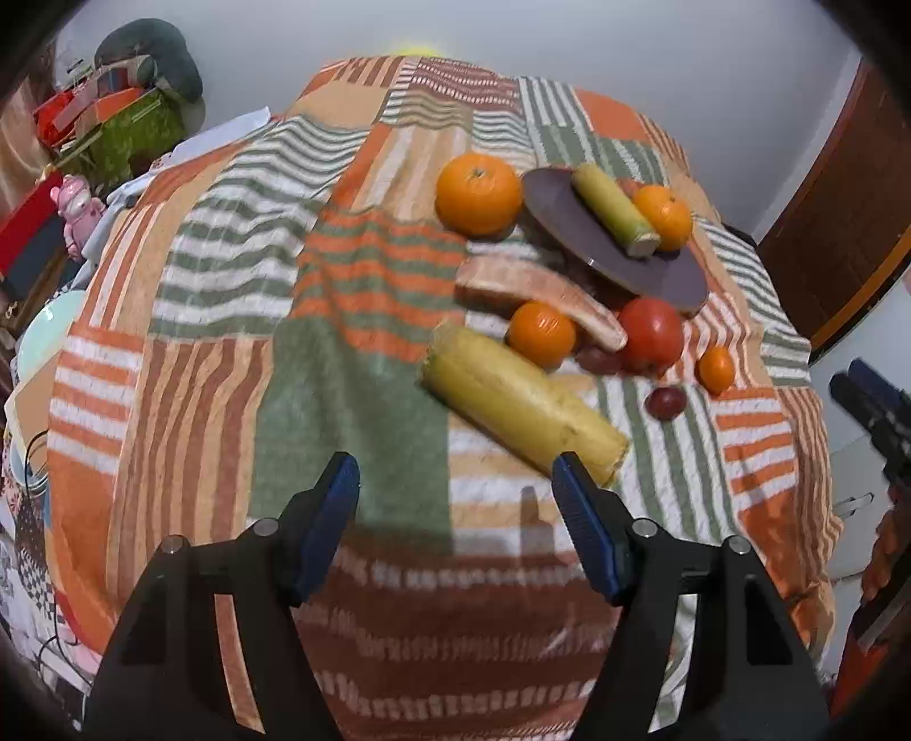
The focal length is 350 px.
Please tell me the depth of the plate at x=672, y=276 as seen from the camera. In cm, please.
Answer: 26.2 cm.
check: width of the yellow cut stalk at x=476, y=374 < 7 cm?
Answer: Yes.
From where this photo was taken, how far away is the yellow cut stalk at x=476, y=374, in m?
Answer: 0.156 m.
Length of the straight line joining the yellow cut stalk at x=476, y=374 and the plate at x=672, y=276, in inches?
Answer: 8.9 in.
